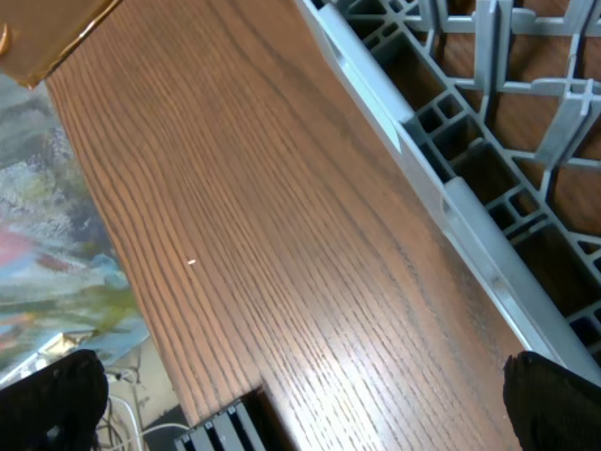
Is it the point at 571,250 or the point at 294,198 that's farther from the camera? point at 294,198
Is it the point at 222,50 or the point at 591,341 that's farther from the camera? point at 222,50
Is it the point at 545,186 or the point at 260,262 that's farther from the camera? point at 260,262
